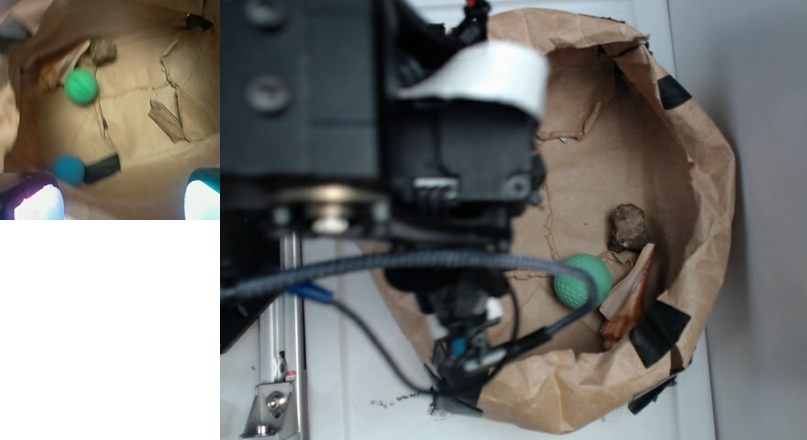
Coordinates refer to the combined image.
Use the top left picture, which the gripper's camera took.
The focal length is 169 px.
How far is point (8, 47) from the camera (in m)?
0.123
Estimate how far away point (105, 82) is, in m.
0.227
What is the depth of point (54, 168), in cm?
18.9
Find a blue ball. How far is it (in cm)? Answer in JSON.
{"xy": [67, 169], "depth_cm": 18.9}
